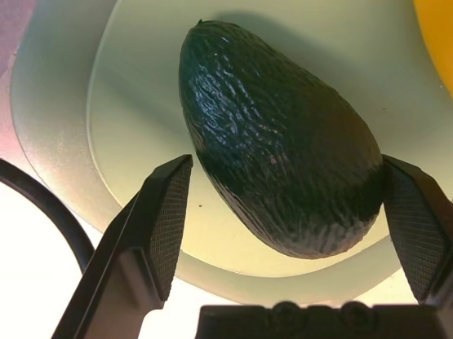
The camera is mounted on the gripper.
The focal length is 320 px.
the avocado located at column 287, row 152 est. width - 0.055 metres
